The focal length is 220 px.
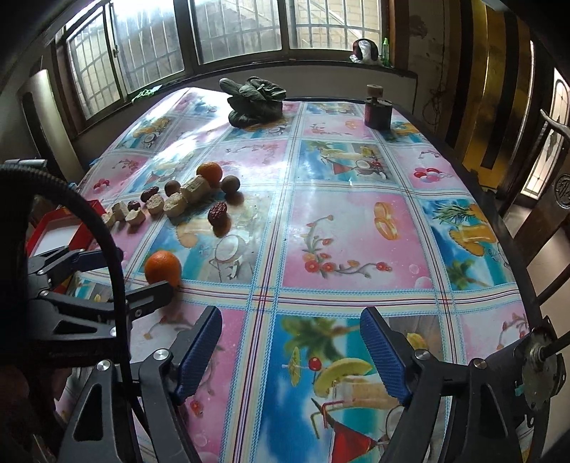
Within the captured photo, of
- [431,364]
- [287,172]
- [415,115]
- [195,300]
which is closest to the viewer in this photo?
[431,364]

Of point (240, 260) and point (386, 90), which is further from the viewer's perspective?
point (386, 90)

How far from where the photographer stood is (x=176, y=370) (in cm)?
6.4

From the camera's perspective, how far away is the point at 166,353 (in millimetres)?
69

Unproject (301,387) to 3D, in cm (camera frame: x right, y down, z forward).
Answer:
(0.9, 8.7, 12.4)

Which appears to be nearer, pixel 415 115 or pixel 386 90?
pixel 386 90

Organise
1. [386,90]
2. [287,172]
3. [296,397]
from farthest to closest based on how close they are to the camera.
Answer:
[386,90], [287,172], [296,397]

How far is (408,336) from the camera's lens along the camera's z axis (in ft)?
0.446

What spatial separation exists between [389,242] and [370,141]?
9.21 inches

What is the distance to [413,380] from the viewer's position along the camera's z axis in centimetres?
6.0

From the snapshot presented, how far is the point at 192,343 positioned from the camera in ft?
0.255

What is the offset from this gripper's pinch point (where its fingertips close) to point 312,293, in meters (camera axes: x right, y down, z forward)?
(0.019, -0.005, 0.038)

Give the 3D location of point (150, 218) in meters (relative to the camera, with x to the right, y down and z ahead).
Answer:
(-0.178, -0.045, 0.244)

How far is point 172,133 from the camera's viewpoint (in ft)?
1.332

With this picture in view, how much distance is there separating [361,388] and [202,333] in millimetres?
107

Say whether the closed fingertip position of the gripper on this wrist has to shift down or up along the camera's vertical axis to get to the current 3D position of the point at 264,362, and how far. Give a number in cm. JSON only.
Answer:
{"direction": "down", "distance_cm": 3.8}

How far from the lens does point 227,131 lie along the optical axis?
15.90 inches

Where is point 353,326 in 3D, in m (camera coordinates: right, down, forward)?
(0.048, 0.053, 0.147)

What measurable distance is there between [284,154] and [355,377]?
295mm

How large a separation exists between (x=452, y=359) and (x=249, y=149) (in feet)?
1.232

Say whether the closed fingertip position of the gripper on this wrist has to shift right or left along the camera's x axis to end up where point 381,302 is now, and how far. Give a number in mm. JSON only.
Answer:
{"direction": "right", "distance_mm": 72}

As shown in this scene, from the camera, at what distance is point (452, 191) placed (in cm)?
22.4

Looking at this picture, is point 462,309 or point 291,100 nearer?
point 462,309

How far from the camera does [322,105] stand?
48.0 cm

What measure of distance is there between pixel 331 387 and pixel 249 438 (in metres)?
0.065

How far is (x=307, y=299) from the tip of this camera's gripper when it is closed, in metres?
0.038

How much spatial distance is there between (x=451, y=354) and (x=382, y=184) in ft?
0.670
